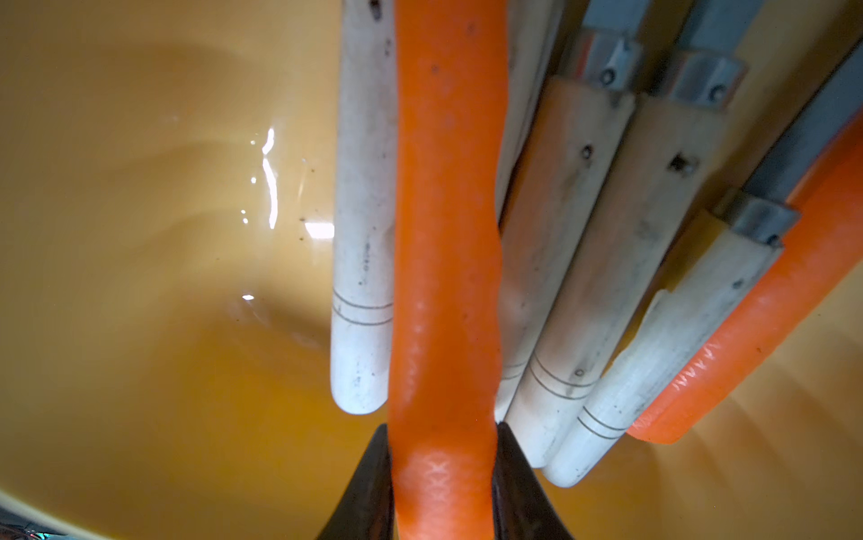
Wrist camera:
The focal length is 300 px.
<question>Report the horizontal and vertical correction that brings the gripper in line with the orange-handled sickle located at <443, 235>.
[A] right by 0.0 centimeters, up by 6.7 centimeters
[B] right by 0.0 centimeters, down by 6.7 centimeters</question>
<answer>[A] right by 0.0 centimeters, up by 6.7 centimeters</answer>
